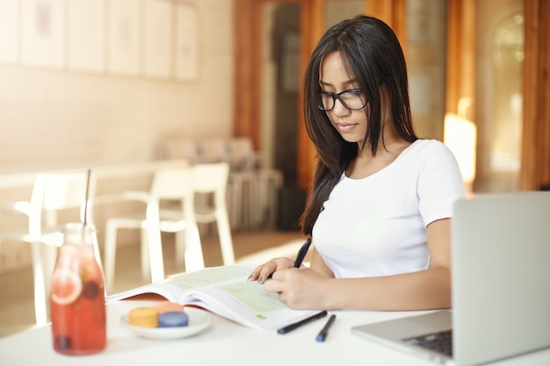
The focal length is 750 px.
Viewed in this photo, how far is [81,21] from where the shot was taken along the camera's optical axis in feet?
20.7

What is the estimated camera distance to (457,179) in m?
1.63

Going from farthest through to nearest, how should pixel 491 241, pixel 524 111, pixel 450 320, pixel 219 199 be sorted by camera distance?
pixel 524 111 → pixel 219 199 → pixel 450 320 → pixel 491 241

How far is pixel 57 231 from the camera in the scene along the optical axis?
177 inches

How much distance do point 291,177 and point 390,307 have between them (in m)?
7.05

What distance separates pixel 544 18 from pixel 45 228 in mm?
4801

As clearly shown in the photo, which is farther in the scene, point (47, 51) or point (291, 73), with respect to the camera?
point (291, 73)

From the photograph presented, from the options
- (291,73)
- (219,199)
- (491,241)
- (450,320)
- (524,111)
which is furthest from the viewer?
(291,73)

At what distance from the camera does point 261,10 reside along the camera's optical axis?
8.45 metres

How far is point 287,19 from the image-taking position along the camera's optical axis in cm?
838

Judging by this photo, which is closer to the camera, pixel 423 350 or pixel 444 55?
pixel 423 350

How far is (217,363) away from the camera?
3.79ft

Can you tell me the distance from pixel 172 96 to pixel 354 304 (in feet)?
20.9

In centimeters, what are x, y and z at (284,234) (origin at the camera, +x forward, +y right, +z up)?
(766, 9, -53)

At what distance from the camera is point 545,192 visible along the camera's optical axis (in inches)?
47.4

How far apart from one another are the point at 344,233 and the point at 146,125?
570 cm

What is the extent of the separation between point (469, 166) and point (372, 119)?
5757 millimetres

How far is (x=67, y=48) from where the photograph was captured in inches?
244

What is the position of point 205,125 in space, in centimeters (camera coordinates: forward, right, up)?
(819, -76, 63)

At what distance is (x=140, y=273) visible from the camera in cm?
555

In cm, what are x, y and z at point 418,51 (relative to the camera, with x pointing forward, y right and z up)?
(754, 144, 132)

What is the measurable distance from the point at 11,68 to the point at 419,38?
394 centimetres
